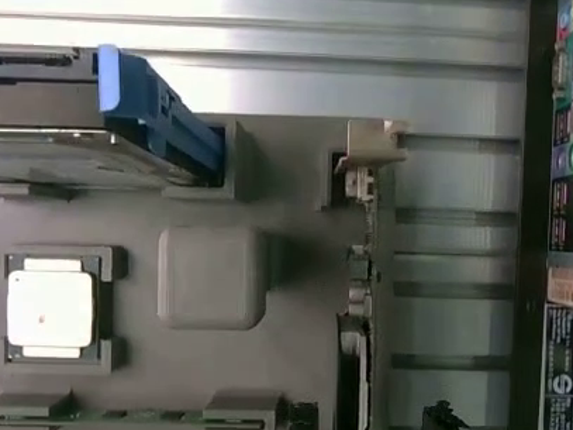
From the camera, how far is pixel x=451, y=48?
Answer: 29.9 centimetres
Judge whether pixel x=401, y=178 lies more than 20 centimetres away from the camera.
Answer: yes
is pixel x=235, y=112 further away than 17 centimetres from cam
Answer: yes
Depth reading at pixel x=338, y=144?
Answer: 29.6 centimetres
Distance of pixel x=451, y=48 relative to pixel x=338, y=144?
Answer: 8.2 centimetres
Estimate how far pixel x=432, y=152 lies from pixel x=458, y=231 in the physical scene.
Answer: 4.5 centimetres
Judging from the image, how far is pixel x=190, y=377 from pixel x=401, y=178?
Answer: 15.6 centimetres
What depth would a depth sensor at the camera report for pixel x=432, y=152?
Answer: 29.8 centimetres
